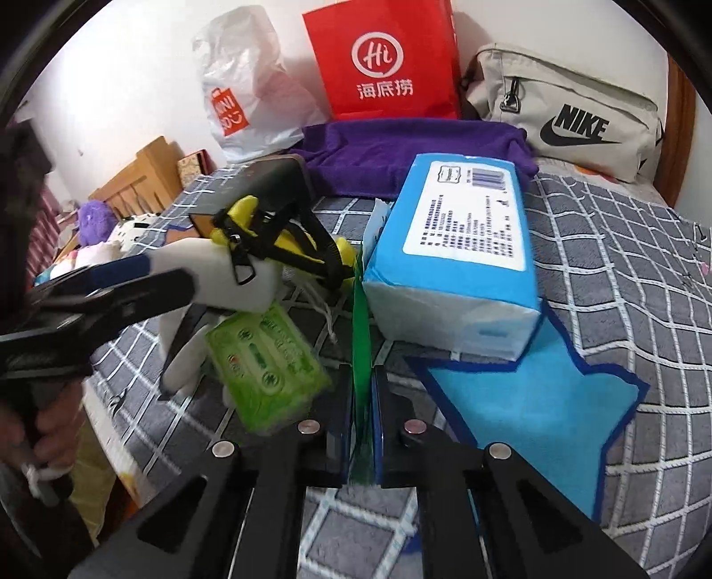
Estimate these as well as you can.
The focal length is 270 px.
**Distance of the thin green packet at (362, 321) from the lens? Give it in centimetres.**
Around 14.8 cm

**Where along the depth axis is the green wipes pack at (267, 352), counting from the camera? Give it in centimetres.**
Around 14.7 cm

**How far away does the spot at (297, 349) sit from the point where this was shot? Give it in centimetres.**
Around 14.8 cm

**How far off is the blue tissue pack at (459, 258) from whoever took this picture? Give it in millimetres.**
Around 128 mm

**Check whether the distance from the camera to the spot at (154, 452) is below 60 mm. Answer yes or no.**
No

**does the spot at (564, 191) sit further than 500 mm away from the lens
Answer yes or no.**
No

